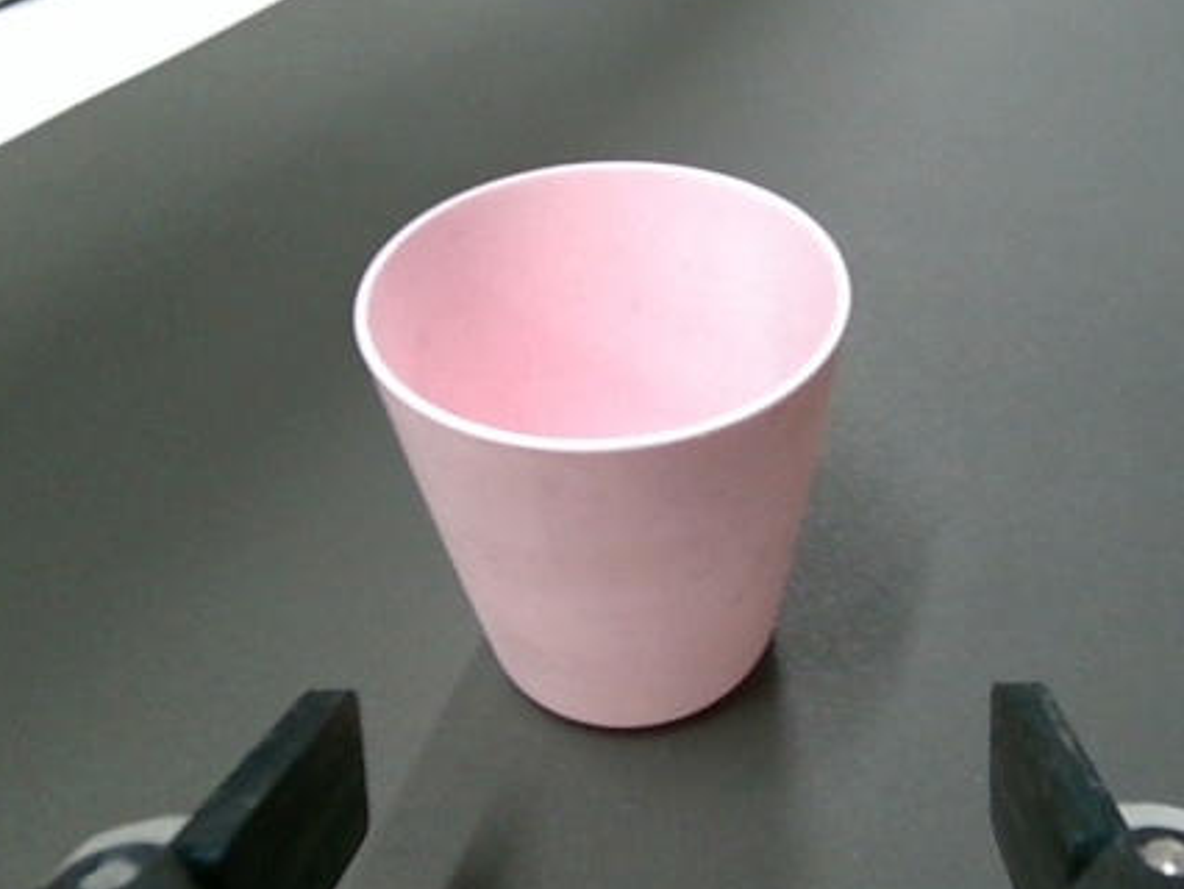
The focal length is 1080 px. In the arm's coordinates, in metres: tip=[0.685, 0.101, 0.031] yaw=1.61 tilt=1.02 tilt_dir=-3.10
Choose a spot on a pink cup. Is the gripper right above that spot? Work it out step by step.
Pink cup: pixel (596, 343)
Spot straight below the gripper: (692, 846)
Offset right in the picture ≈ -0.019 m
Offset up in the picture ≈ 0.073 m
Picture right, in the arm's axes = (cos(yaw), sin(yaw)) = (cos(1.61), sin(1.61)) = (-0.039, 0.999)
Picture up, in the arm's axes = (-sin(yaw), cos(yaw)) = (-0.999, -0.039)
Move = offset right * picture right + offset up * picture up = -0.019 * (-0.039, 0.999) + 0.073 * (-0.999, -0.039) = (-0.072, -0.022) m
New position = tip + move = (0.685, 0.101) + (-0.072, -0.022) = (0.613, 0.079) m
Length of the move = sqrt((-0.072)^2 + (-0.022)^2) = 0.075 m
Lined up (within 0.02 m)? 0.075 >= 0.02, so no
